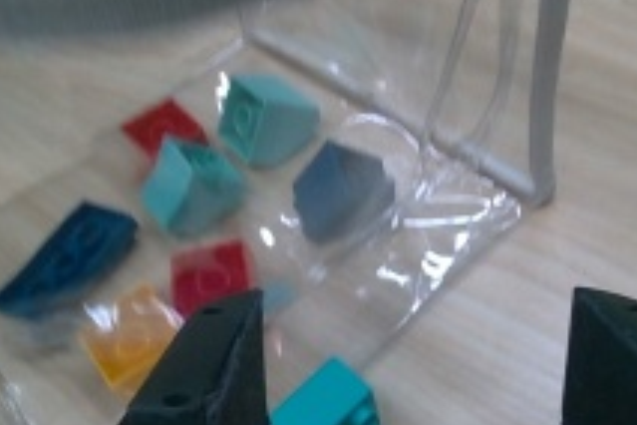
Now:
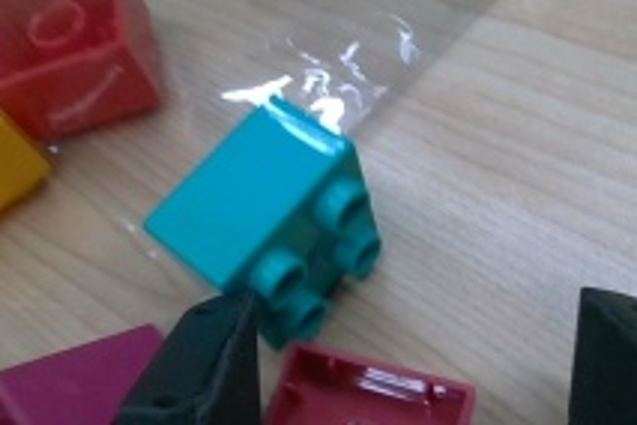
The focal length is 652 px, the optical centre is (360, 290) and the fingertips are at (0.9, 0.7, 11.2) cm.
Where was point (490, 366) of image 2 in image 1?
out of view
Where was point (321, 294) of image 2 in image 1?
out of view
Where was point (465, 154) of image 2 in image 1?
[432, 374]
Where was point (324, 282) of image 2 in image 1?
out of view
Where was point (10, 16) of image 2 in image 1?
[185, 272]
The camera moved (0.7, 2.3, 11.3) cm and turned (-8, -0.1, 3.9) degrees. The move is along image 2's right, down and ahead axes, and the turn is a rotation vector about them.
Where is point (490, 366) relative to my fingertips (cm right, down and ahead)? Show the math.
Same point in image 1: out of view, so can't triangulate
Estimated depth ≈ 11.7 cm
Right of the camera = (x − centre x) × depth ÷ focal length = (490 − 360) × 11.7 ÷ 652 = 2.3 cm
Down from the camera = (y − centre y) × depth ÷ focal length = (366 − 290) × 11.7 ÷ 652 = 1.4 cm
From the fingertips = (right, down, depth) − fingertips = (2.3, 1.4, 11.7) − (0.9, 0.7, 11.2) = (1.4, 0.7, 0.5) cm
Between the fingers? yes
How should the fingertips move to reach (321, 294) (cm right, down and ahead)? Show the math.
Same point in image 1: out of view, so can't triangulate
Estimated depth ≈ 11.8 cm
Right of the camera = (x − centre x) × depth ÷ focal length = (321 − 360) × 11.8 ÷ 652 = -0.7 cm
Down from the camera = (y − centre y) × depth ÷ focal length = (294 − 290) × 11.8 ÷ 652 = 0.1 cm
From the fingertips = (right, down, depth) − fingertips = (-0.7, 0.1, 11.8) − (0.9, 0.7, 11.2) = (-1.6, -0.6, 0.6) cm
Between the fingers? maybe
